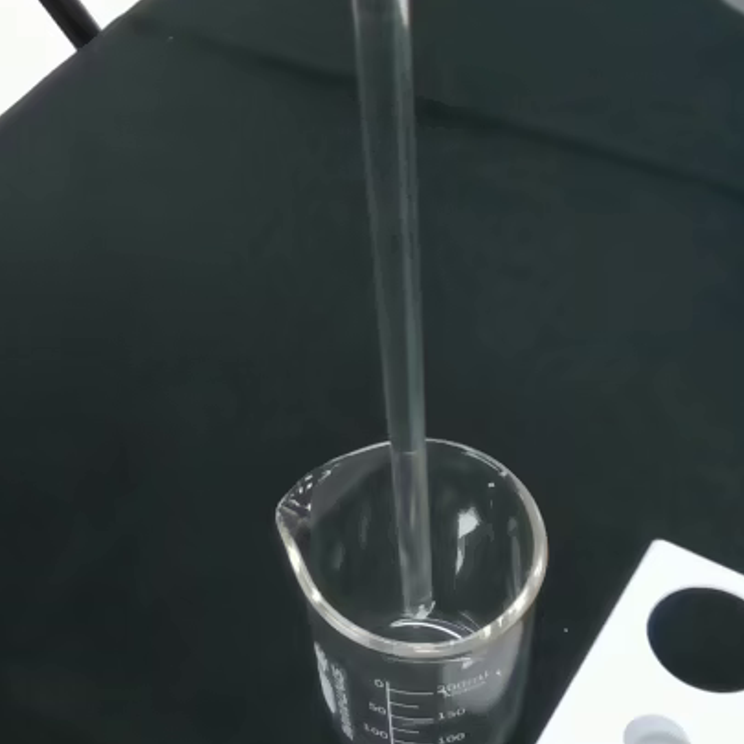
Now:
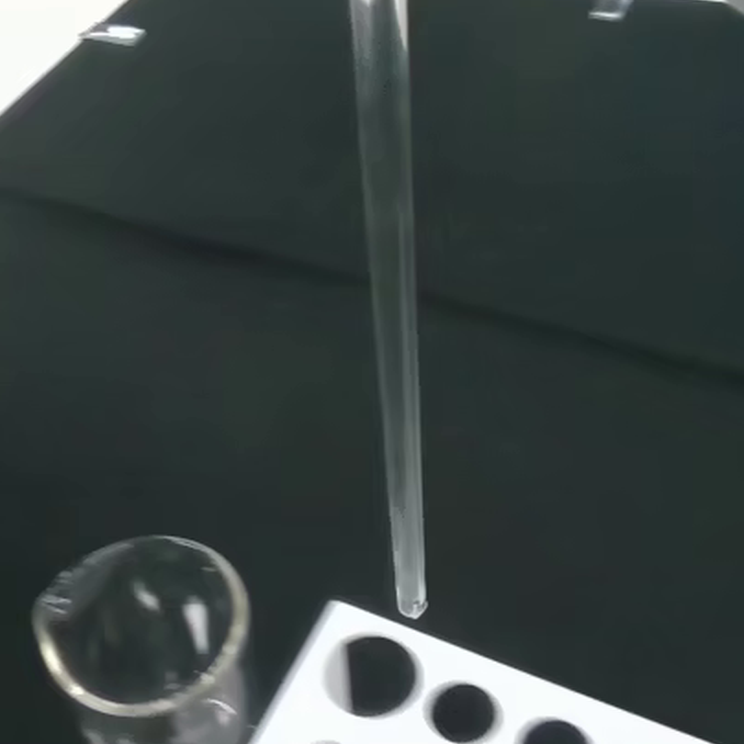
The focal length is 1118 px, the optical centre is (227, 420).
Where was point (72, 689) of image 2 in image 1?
[327, 615]
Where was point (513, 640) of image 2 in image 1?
out of view
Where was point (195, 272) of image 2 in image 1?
[424, 139]
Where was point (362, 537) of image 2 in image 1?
[634, 461]
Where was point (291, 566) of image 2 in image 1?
[544, 488]
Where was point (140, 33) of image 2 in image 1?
out of view
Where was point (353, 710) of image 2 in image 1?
[663, 673]
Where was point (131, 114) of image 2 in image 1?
out of view
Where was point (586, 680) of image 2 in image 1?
out of view
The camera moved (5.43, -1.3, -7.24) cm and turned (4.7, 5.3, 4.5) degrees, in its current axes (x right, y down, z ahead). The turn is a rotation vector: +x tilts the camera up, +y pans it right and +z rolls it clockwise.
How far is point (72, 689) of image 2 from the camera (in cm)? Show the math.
Same point in image 1: (327, 615)
Lens distortion: small
Corrected for the turn = (327, 615) rotated by (-4.7, -5.3, -4.5) degrees = (243, 705)
Parallax in x = 243 - 72 = 171 px
Pixels from centre = 243 - 227 = 16 px
Depth = (focal length * move right - pixels from centre * move ahead) / parallax = (1118 * 5.43 - 16 * (-7.24)) / 171 = (6070.74 - (-115.84)) / 171 = 6186.58 / 171 = 36.2 cm
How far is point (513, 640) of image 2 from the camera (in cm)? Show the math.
Same point in image 1: out of view, so can't triangulate
Estimated depth ~ 46.6 cm
